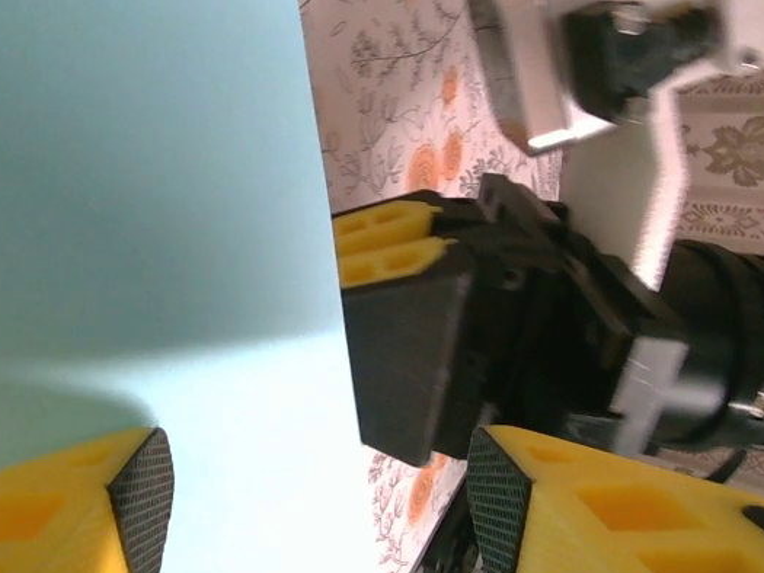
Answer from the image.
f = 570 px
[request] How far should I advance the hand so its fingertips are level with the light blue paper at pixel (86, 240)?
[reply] Around 0.6 cm forward.
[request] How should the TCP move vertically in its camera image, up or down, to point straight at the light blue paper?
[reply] Up, in the image.
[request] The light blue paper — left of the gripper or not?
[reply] yes
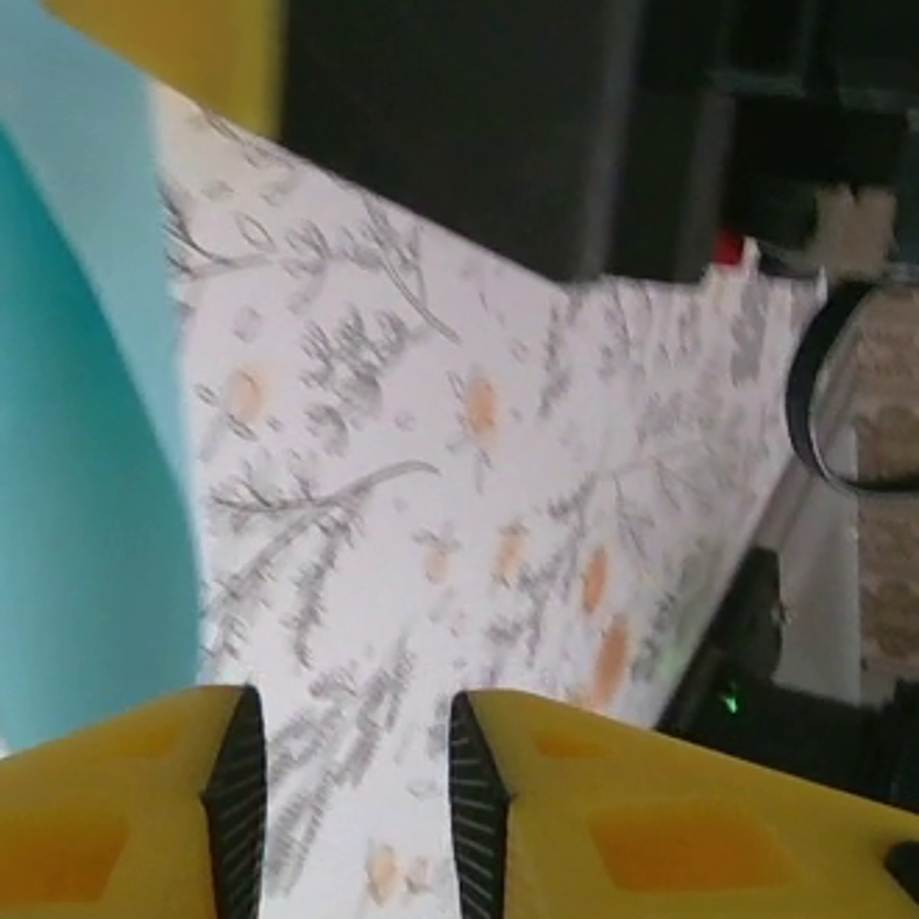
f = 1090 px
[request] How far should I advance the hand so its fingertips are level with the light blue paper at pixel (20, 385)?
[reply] Around 7.0 cm forward.
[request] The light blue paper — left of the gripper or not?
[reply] yes
